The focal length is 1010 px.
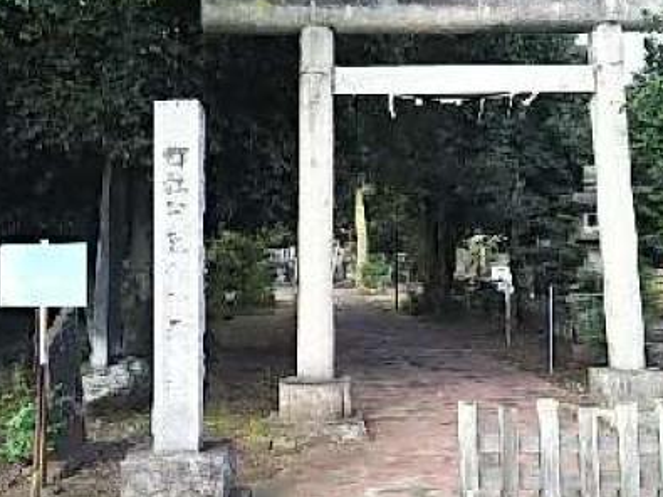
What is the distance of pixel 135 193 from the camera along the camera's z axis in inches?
537

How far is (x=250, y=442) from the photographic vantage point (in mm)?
10038

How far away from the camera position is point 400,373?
15520mm

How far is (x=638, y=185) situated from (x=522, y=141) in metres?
4.29

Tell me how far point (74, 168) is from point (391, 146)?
7.73 m

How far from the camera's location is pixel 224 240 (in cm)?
2528

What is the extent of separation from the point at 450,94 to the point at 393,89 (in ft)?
2.19

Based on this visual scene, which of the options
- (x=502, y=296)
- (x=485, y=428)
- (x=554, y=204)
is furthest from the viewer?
(x=502, y=296)

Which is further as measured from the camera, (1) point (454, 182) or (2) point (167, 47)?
(1) point (454, 182)

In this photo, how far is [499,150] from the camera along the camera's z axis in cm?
1798

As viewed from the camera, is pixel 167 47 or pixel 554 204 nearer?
pixel 167 47

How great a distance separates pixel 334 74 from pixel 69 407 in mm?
4497

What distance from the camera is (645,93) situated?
9.61 metres

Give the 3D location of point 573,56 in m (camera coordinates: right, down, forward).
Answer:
(3.75, -2.98, 15.37)

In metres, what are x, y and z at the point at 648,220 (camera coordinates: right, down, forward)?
(4.77, -0.41, 14.96)

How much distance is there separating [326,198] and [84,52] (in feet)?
10.4

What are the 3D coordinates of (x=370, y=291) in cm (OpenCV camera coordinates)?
(152, 167, 3959)

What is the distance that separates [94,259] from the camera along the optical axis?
1574 centimetres

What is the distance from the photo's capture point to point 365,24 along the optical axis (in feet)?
36.0

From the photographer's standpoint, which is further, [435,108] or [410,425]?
[435,108]

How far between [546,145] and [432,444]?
993 centimetres

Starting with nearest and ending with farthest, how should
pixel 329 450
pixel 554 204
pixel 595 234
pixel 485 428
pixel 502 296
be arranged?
pixel 485 428
pixel 329 450
pixel 595 234
pixel 554 204
pixel 502 296

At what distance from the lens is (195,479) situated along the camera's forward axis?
22.3 ft
